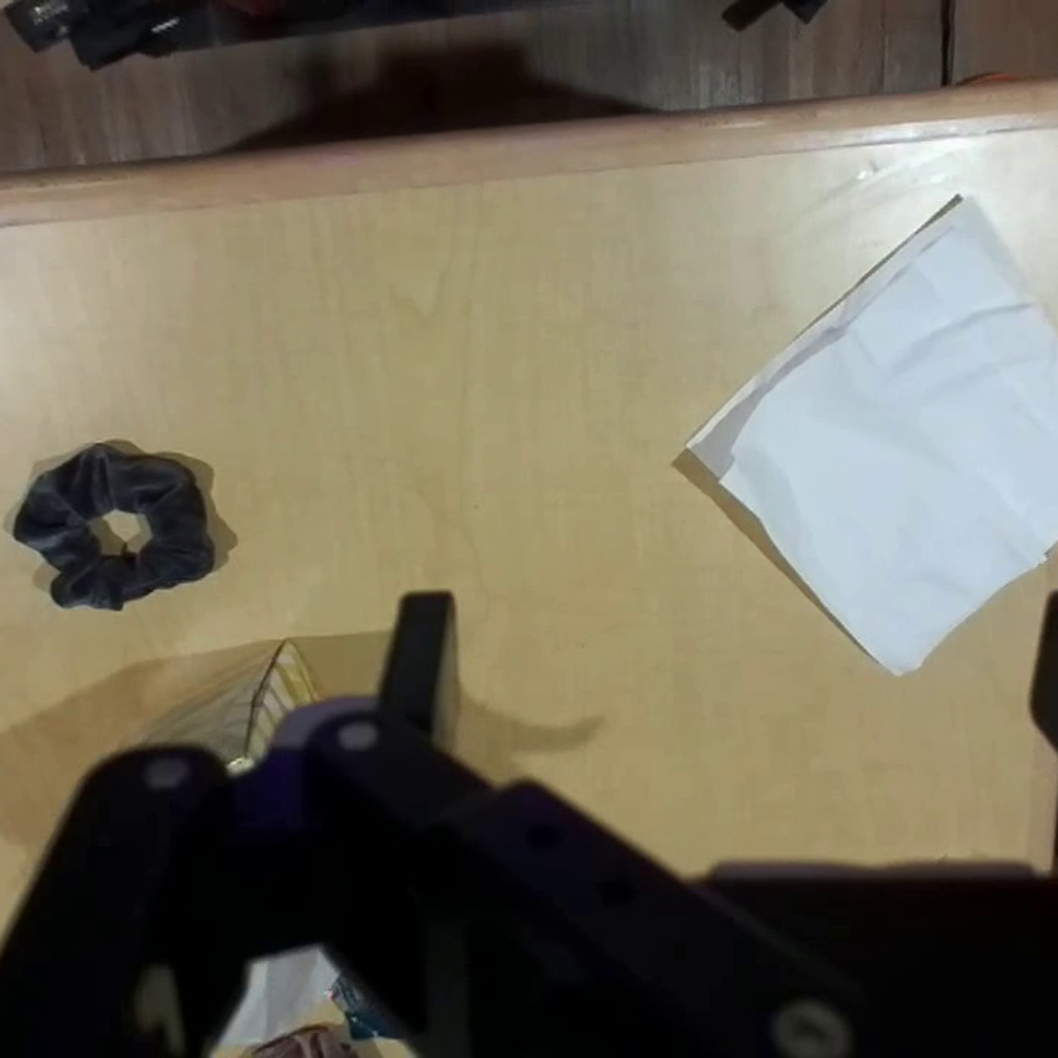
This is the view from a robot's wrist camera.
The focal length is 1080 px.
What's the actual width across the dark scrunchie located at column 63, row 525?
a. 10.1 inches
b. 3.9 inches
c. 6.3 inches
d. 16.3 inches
b.
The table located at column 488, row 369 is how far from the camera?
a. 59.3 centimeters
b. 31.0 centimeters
a.
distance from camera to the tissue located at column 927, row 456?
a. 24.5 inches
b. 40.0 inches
a.
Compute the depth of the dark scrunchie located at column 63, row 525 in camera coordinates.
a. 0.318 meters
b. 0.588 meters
b.
